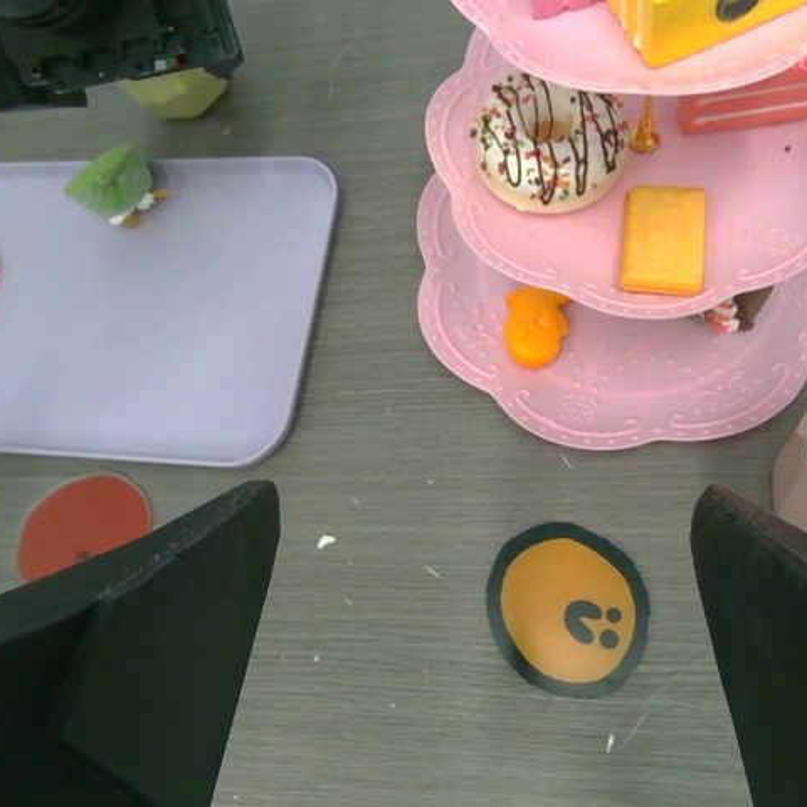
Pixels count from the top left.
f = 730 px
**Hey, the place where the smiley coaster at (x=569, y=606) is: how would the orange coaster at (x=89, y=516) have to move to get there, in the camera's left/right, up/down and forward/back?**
right by 28.4 cm, then down by 3.7 cm, then back by 6.1 cm

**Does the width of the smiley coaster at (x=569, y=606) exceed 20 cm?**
no

